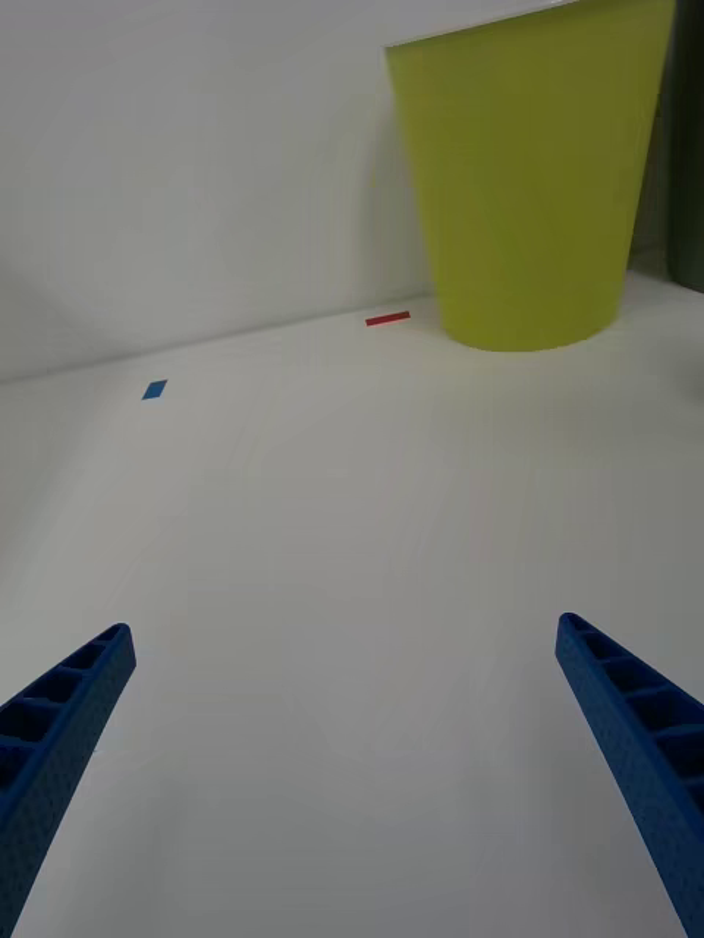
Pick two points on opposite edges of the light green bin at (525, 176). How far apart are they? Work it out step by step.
True size ~ 23.3 cm
Edges: (526, 12), (587, 337)
Apparent size = sqrt((587 - 526)**2 + (337 - 12)**2) = 331 px
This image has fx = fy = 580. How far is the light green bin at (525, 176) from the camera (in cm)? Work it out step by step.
Distance = focal length * true size / apparent size = 580 * 23.3 / 331 = 40.8 cm
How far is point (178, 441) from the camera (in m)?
0.477
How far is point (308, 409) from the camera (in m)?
0.476
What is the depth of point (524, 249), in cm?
43.0
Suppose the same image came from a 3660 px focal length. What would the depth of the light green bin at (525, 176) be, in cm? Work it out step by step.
Distance = focal length * true size / apparent size = 3660 * 23.3 / 331 = 257.6 cm
